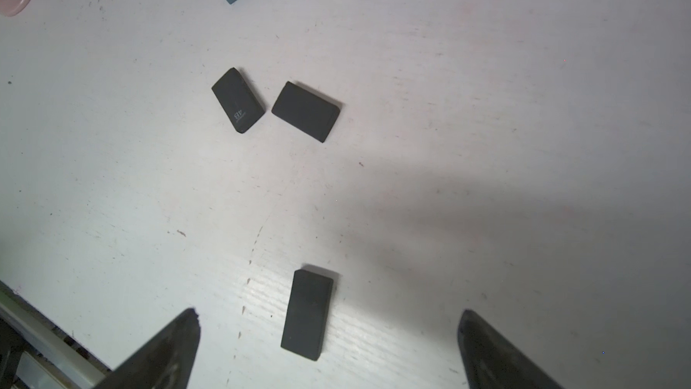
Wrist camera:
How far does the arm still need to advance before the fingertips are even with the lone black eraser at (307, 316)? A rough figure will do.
0.05 m from the fingertips.

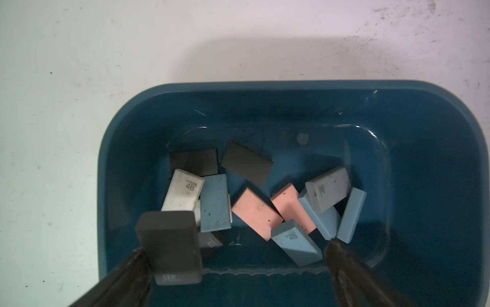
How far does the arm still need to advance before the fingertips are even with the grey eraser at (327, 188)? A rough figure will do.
0.06 m from the fingertips.

